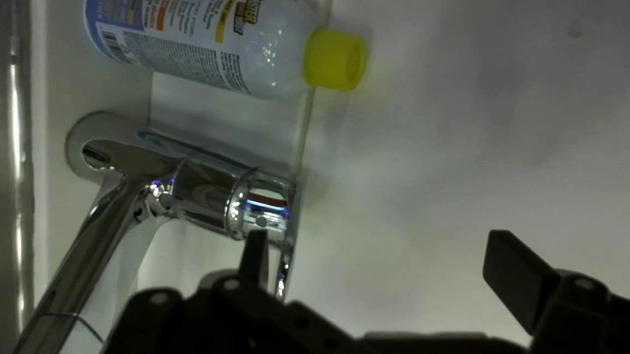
After exchanging the two side halves of this picture, would the left half contain the faucet?
Answer: no
Reading the image line by line, starting at the top like a page of text, which of the bottle at x=251, y=47 or the faucet comes earlier?
Answer: the bottle
If the yellow cap at x=337, y=50's image x-coordinate (increasing rightward) were mistakenly reported using the faucet's, would the value be too large or too small?
Answer: too small
A scanner reads this picture one horizontal line at a time, beginning with the bottom line. Which of the faucet or the bottle at x=251, y=47 does it reach first?
Answer: the faucet
